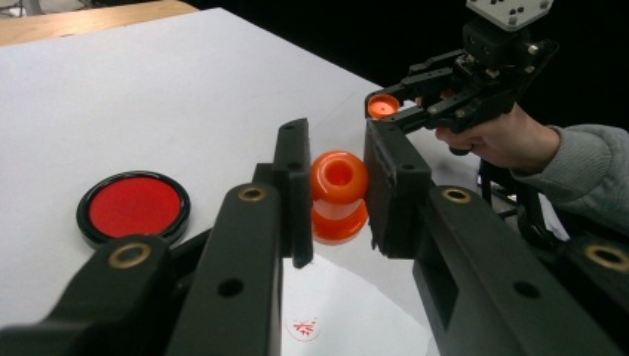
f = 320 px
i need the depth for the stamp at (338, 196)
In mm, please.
98

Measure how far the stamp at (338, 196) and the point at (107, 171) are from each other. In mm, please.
226

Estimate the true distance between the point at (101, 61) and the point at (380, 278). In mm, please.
365

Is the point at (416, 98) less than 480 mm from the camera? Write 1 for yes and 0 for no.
1

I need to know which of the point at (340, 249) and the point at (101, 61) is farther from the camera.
point at (101, 61)

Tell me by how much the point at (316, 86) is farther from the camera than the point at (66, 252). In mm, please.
259

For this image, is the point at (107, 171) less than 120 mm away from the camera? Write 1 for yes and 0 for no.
0

